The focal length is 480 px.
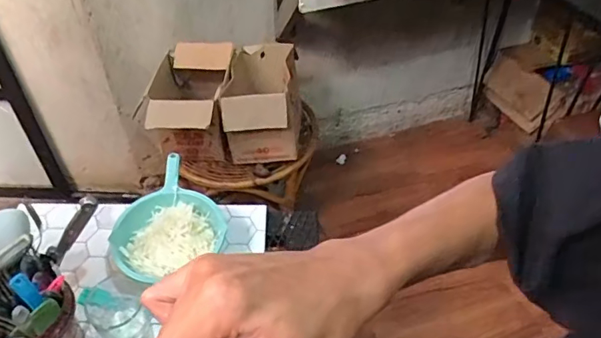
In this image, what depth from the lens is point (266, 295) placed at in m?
0.212

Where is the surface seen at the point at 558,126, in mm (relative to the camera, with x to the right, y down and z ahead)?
(843, -139, 1673)

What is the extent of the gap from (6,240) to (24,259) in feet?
0.126

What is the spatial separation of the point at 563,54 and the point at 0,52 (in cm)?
212.4

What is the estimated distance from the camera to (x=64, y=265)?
0.832m

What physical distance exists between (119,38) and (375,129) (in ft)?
4.095

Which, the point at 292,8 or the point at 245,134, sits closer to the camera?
the point at 245,134

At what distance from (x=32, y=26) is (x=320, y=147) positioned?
48.22 inches

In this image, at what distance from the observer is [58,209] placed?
89.5 centimetres

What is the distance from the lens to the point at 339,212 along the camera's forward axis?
2.054m

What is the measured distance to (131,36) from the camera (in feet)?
5.009

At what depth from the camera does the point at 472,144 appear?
227.5 cm

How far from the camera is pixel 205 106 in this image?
1.307 meters

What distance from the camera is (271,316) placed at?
20.8 centimetres

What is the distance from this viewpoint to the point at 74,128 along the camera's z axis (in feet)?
5.673

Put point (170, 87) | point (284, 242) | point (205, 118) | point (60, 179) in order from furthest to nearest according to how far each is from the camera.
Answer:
point (60, 179) > point (170, 87) > point (205, 118) > point (284, 242)

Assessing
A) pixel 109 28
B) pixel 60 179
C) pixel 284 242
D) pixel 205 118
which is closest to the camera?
pixel 284 242

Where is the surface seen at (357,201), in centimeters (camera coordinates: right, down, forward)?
(23.8, 13.8, 208.4)

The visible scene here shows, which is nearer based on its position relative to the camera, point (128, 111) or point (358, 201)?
point (128, 111)

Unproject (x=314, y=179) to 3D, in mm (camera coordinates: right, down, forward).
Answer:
(60, 49, 2140)

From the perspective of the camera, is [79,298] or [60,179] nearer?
[79,298]

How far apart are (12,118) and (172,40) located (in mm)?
668

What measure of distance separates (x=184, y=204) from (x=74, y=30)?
93.5 cm
